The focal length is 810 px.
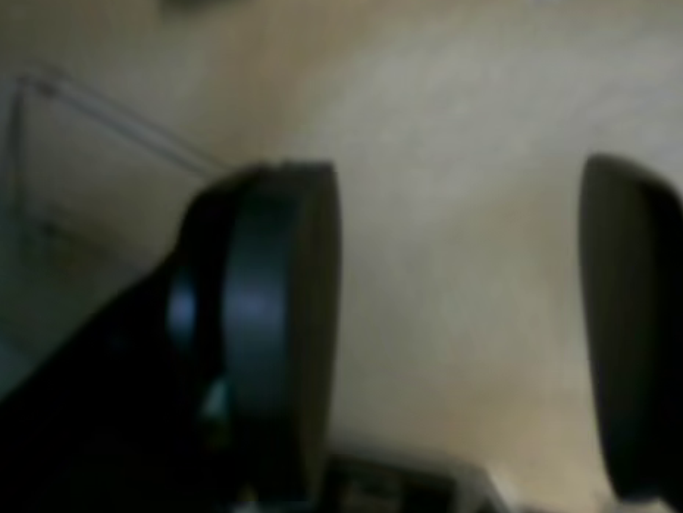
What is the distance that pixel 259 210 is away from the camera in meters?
0.090

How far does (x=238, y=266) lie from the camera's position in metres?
0.086

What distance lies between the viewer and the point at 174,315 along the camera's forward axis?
8.6cm

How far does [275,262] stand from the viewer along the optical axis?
0.086m

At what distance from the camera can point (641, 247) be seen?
0.085 metres
